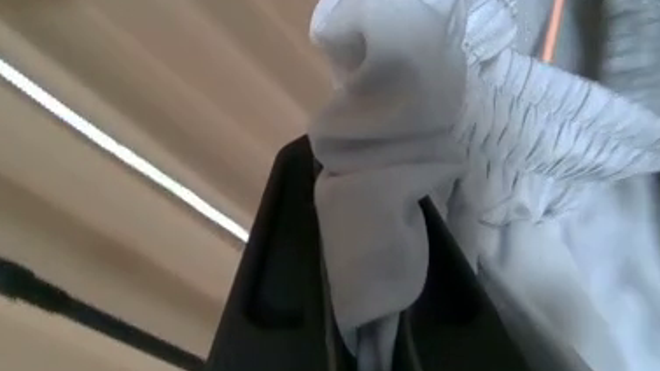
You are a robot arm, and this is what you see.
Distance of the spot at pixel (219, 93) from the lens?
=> Around 78.6 cm
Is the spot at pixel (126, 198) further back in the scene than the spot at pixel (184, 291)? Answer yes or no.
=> No
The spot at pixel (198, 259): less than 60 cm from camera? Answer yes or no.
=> No
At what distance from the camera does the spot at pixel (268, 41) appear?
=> Around 80.1 cm
